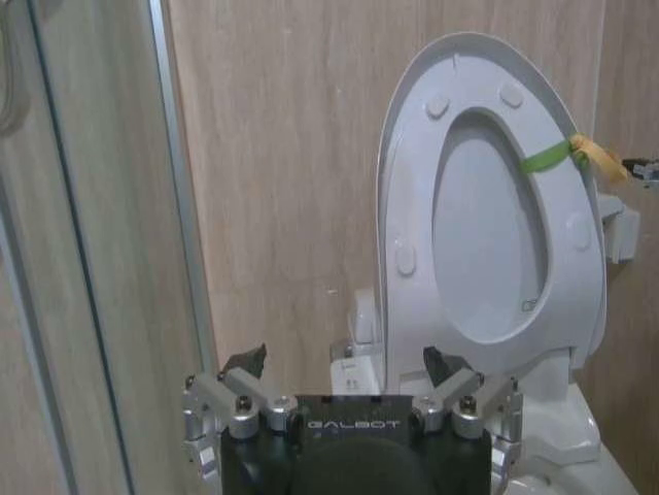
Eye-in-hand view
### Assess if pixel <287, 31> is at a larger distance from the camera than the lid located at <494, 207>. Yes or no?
Yes.

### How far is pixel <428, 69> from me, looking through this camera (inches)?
23.5 inches.

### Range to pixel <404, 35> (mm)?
819 millimeters.

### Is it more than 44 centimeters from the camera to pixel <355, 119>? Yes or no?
Yes.

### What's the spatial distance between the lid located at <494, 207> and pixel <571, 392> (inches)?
12.1 inches.

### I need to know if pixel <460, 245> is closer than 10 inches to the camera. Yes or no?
No.

